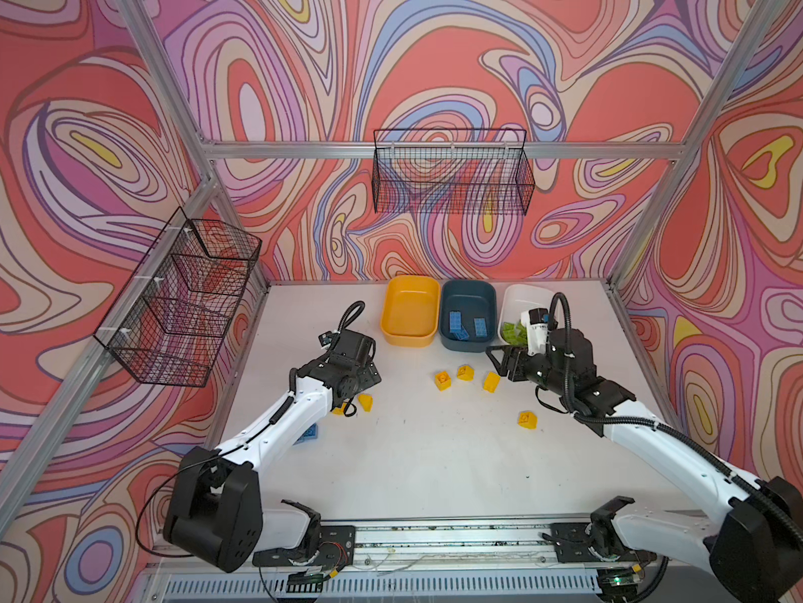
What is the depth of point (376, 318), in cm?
112.4
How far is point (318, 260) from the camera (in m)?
1.222
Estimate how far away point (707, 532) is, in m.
0.498
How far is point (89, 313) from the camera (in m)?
0.619
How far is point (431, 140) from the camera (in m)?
0.943
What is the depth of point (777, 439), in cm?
69.8
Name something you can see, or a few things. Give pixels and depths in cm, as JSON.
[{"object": "yellow plastic bin", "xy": [409, 318], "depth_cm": 112.9}]
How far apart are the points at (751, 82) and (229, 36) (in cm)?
109.5
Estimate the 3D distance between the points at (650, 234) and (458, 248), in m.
0.577
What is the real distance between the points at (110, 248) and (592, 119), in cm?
106.9
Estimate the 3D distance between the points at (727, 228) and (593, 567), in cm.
77.1
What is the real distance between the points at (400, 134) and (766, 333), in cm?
90.5
